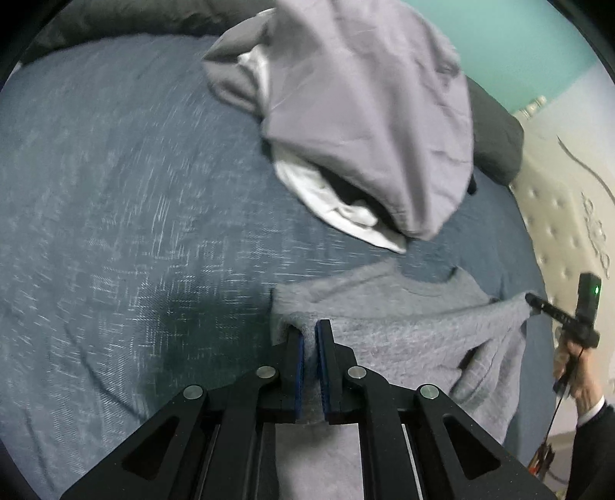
whats closer to the camera the blue bedspread at (115, 200) or the lilac-grey garment at (365, 108) I'd say the blue bedspread.
Along the viewing direction, how far away is the spot at (205, 369)? Report lengths in mm. 132 mm or so.
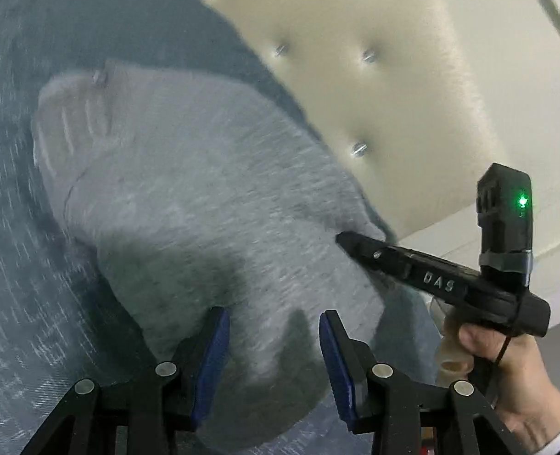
whats closer to the camera the light grey knit garment at (199, 212) or the cream tufted headboard at (364, 42) I'd say the light grey knit garment.
Along the viewing direction, how far away is the spot at (456, 373)? Report lengths in mm. 160 mm or so.
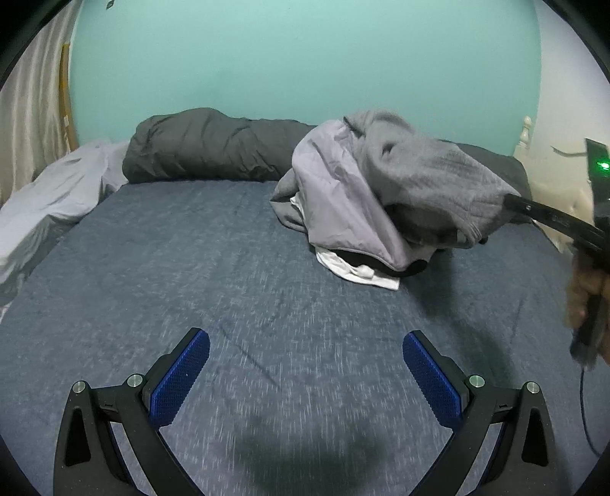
whats closer to the camera the plain teal wall at (305, 61) or the smooth lilac-grey garment at (339, 198) I'd say the smooth lilac-grey garment.
Along the viewing direction, how far away is the spot at (227, 240)? Report lengths in mm. 496 mm or so.
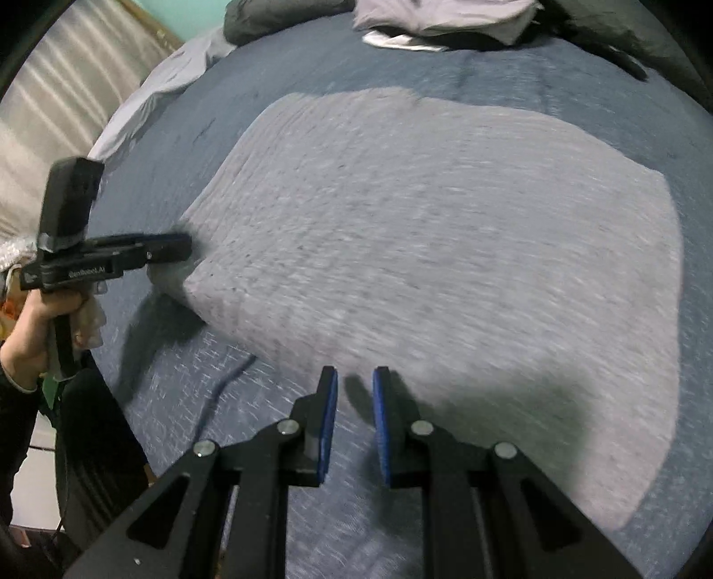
whats closer to the camera the garment at (445, 249) or the spot at (382, 95) I'd say the garment at (445, 249).
Along the viewing direction, how far away is the spot at (436, 390)? Report lengths in mm. 113 mm or so.
